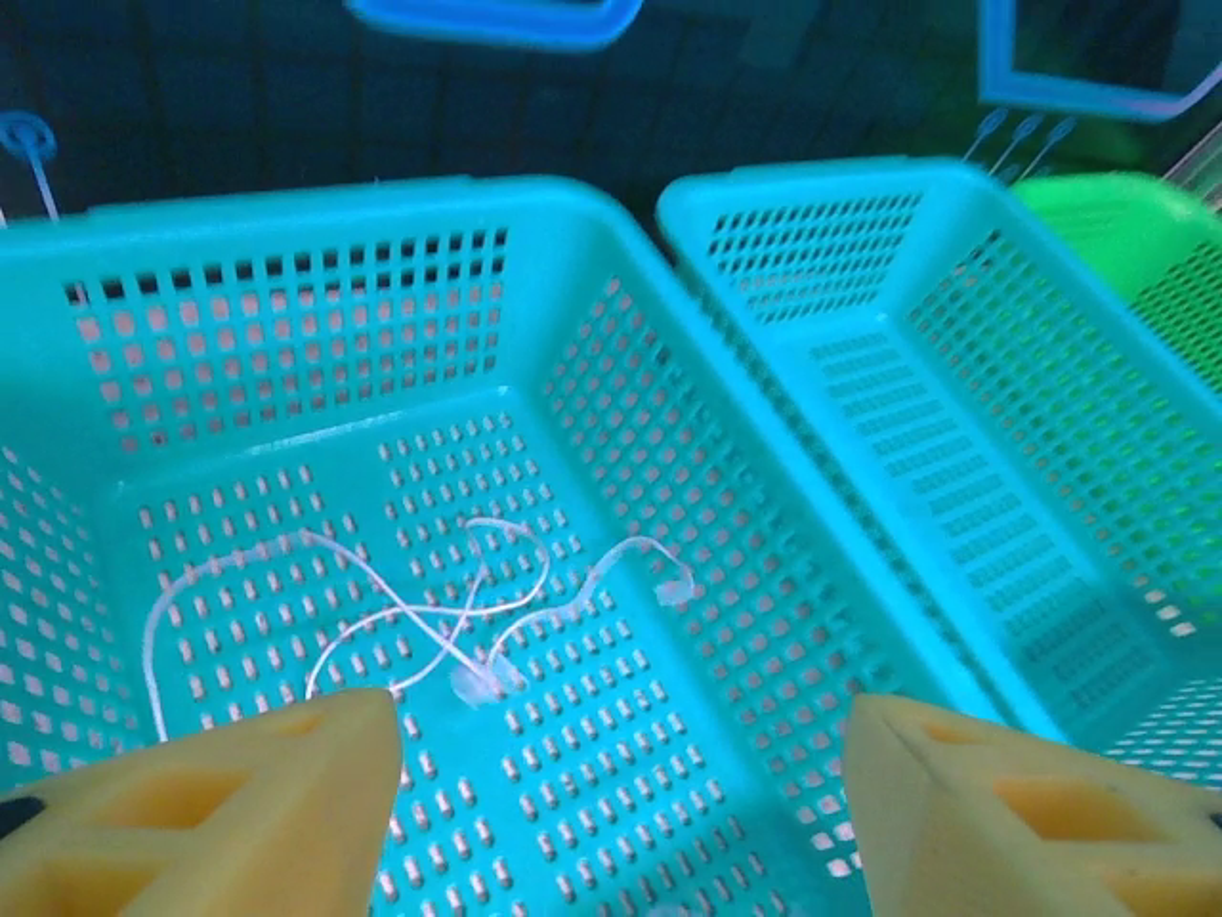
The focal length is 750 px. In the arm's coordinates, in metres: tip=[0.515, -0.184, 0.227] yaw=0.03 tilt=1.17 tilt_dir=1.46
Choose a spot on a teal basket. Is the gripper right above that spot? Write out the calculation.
Teal basket: pixel (367, 367)
Spot straight below the gripper: below the image
Gap right in the image ≈ -0.066 m
Gap up in the image ≈ 0.207 m
Image right, in the arm's axes = (cos(yaw), sin(yaw)) = (cos(0.03), sin(0.03)) = (1.000, 0.030)
Image up, in the arm's axes = (-sin(yaw), cos(yaw)) = (-0.030, 1.000)
Move = gap right · image right + gap up · image up = -0.066 · (1.000, 0.030) + 0.207 · (-0.030, 1.000) = (-0.072, 0.205) m
Goal = tip + move = (0.515, -0.184) + (-0.072, 0.205) = (0.443, 0.021) m
Length of the move = √((-0.072)² + 0.205²) = 0.217 m
Lined up (within 0.02 m)? 0.217 ≥ 0.02, so no
